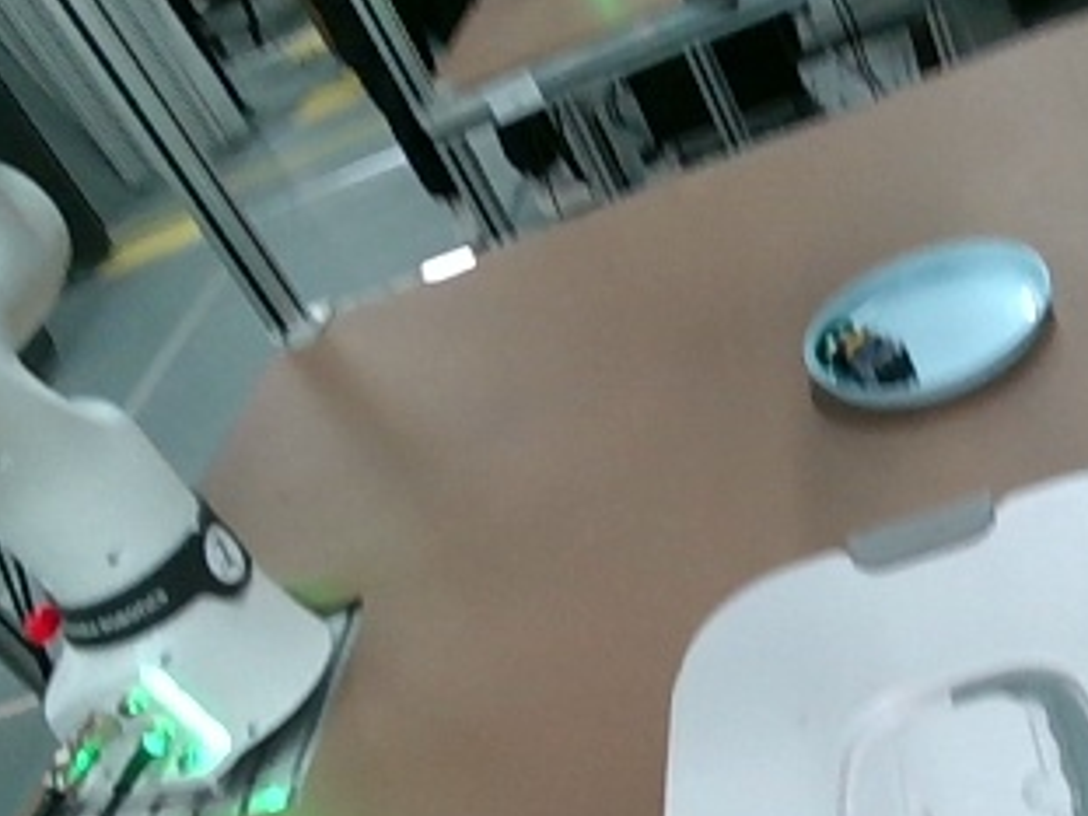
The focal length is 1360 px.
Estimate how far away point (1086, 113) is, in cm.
118.9
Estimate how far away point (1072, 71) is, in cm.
126.3
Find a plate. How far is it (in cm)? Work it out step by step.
Position in the image: (928, 327)
Edge pixels: (808, 372), (1047, 282)
Apparent size = sqrt((1047 - 808)^2 + (372 - 282)^2) = 255 px
Actual size ≈ 18.5 cm
Distance from the camera = focal length * actual size / apparent size = 1360 * 18.5 / 255 = 98.7 cm
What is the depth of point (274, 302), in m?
1.460
